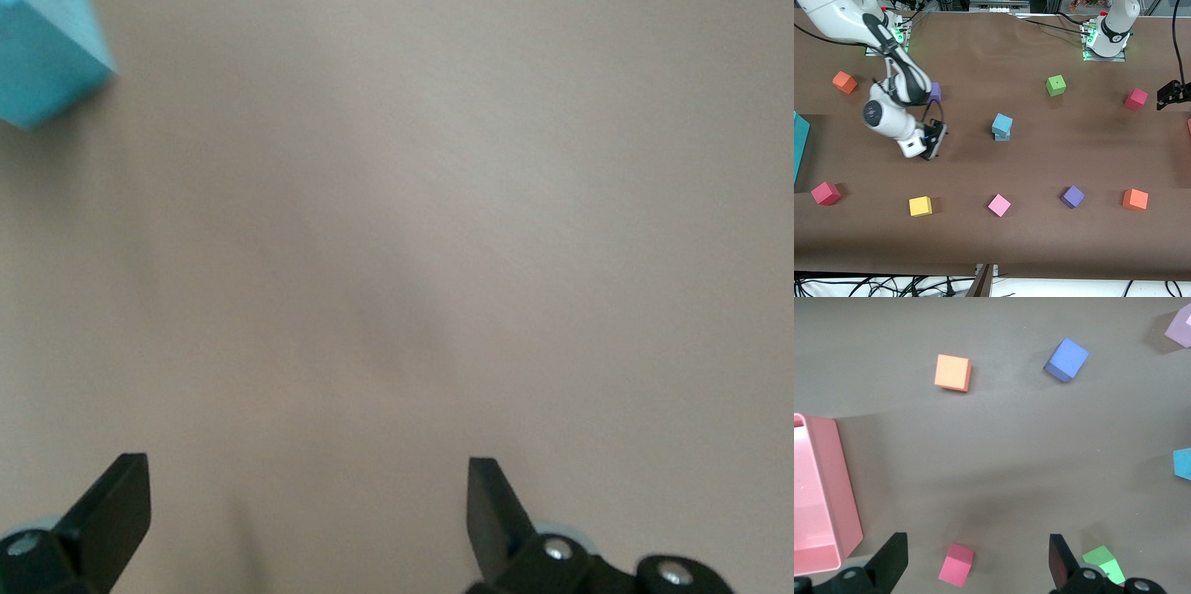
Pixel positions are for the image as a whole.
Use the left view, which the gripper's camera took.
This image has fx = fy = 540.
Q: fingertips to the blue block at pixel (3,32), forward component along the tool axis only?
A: It's 9.2 cm.
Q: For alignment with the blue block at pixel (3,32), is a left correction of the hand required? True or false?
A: True.
